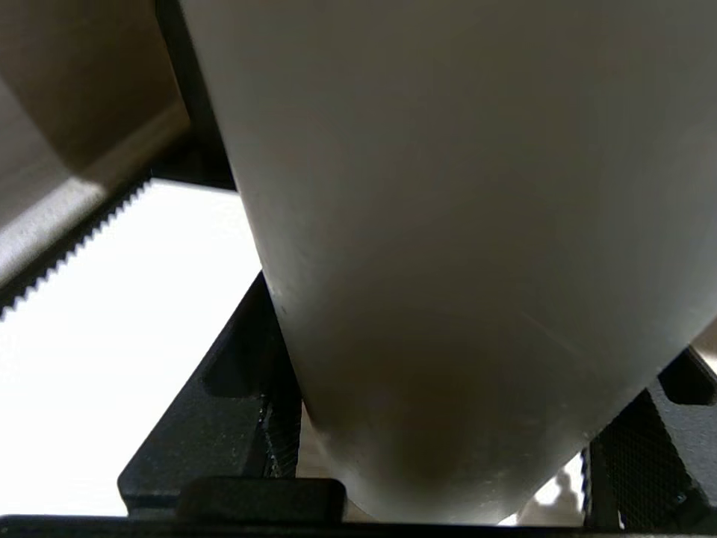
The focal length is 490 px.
- point (94, 321) depth: 17.2 centimeters
- point (47, 254) depth: 20.0 centimeters
- point (149, 187) depth: 23.2 centimeters
- point (681, 459) depth: 7.4 centimeters
- point (191, 347) depth: 16.3 centimeters
